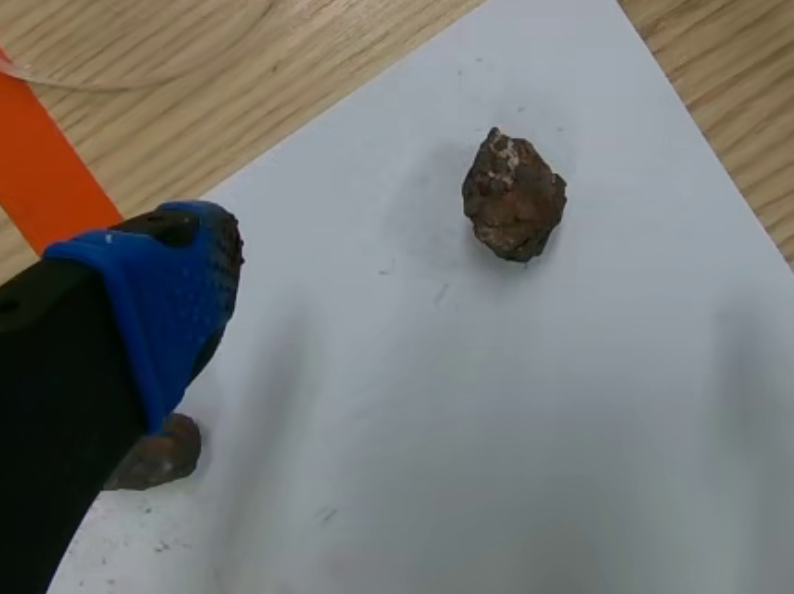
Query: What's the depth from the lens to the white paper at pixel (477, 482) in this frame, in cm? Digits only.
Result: 16.6
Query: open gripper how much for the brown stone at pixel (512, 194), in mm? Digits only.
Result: 22
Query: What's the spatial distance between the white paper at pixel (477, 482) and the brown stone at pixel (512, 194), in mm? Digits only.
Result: 69
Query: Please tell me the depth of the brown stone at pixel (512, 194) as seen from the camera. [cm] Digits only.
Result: 14.3
